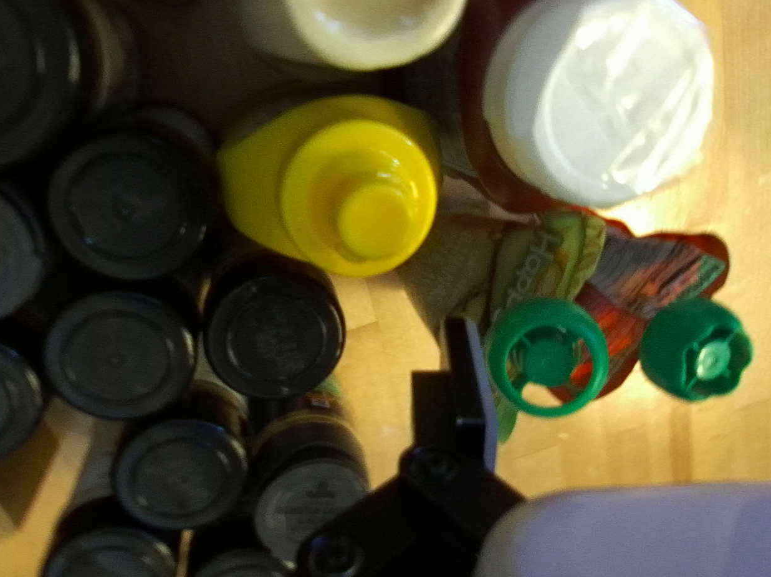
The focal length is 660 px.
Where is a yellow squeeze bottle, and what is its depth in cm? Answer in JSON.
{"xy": [361, 200], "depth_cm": 14.7}
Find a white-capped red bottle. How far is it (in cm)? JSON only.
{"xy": [597, 99], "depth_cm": 15.7}
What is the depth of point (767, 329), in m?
0.39
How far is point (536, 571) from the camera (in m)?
0.07
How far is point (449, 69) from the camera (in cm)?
18.9
